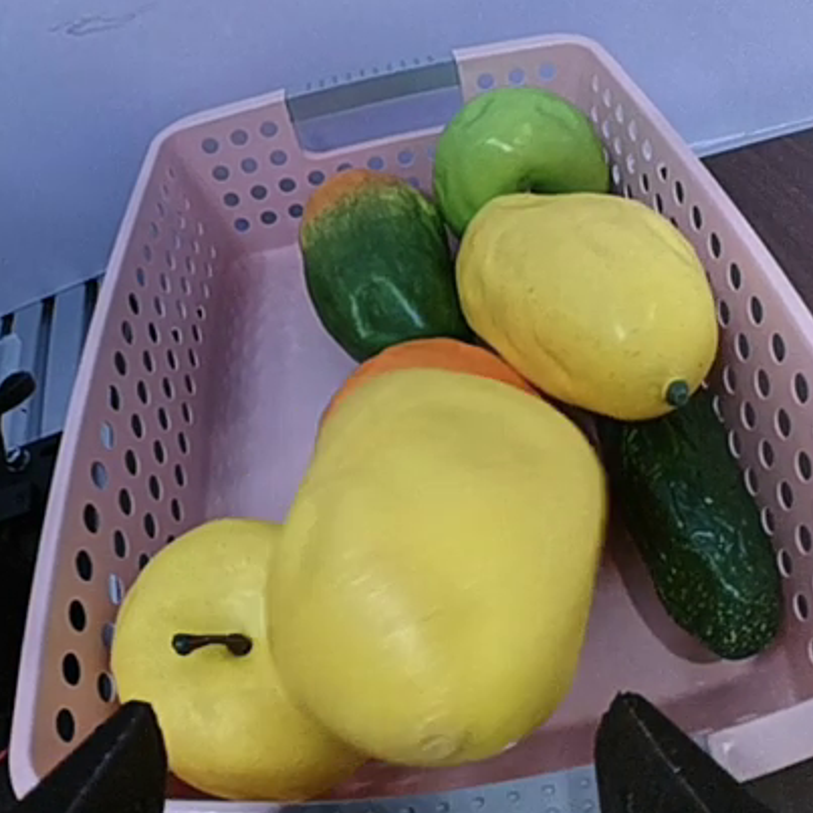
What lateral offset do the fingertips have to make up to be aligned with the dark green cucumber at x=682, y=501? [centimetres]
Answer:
8.7 to the right
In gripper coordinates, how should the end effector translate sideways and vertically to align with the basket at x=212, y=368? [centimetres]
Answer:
7.1 to the left / 2.6 down
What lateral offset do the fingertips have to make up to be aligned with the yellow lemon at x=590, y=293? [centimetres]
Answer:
5.4 to the right
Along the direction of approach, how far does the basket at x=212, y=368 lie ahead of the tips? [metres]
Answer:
0.204
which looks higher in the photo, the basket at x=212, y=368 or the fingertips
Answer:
the basket at x=212, y=368
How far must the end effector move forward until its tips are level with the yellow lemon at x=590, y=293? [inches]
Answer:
4.0
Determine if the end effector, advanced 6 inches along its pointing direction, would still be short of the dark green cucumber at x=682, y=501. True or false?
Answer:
false
